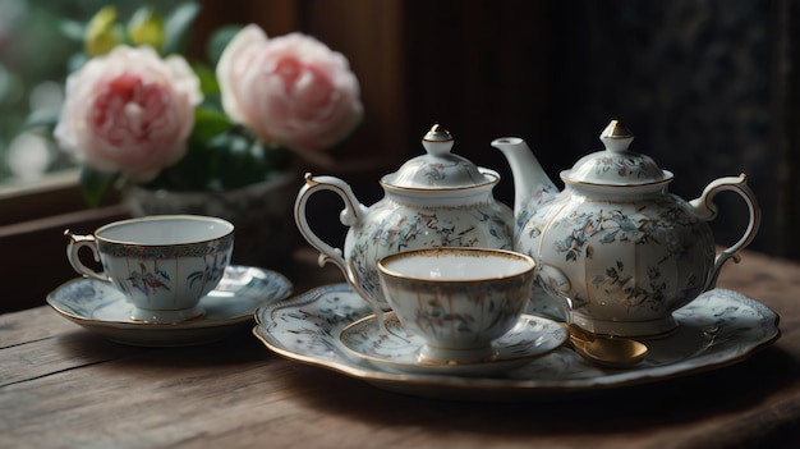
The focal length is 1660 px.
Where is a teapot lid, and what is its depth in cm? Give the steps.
Pixel: (438, 166)
Edges: (385, 175), (499, 175)
Size in the image = 499 - 385 = 114 px
True size ≈ 7.3 cm
Depth = focal length × true size / size in the image = 1660 × 7.3 / 114 = 106.3 cm
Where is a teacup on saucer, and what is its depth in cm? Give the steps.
Pixel: (201, 329)
Edges: (60, 314), (290, 293)
Size in the image = √((290 - 60)² + (314 - 293)²) = 231 px
True size ≈ 15.7 cm
Depth = focal length × true size / size in the image = 1660 × 15.7 / 231 = 112.8 cm
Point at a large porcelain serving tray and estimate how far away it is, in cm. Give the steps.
Pixel: (548, 372)
Edges: (253, 330), (771, 342)
Size in the image = √((771 - 253)² + (342 - 330)²) = 518 px
True size ≈ 32.2 cm
Depth = focal length × true size / size in the image = 1660 × 32.2 / 518 = 103.2 cm
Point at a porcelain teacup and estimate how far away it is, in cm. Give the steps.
Pixel: (159, 261)
Edges: (67, 257), (229, 262)
Size in the image = √((229 - 67)² + (262 - 257)²) = 162 px
True size ≈ 10.5 cm
Depth = focal length × true size / size in the image = 1660 × 10.5 / 162 = 107.6 cm
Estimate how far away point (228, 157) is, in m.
1.311
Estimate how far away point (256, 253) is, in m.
1.303
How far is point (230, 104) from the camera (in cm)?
129.8
